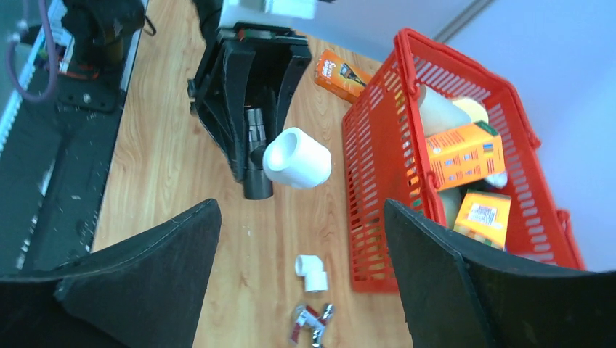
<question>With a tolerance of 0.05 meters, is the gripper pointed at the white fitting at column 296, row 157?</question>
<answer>yes</answer>
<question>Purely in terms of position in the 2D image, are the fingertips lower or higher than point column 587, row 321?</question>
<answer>higher</answer>
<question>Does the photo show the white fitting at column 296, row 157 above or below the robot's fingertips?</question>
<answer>above</answer>
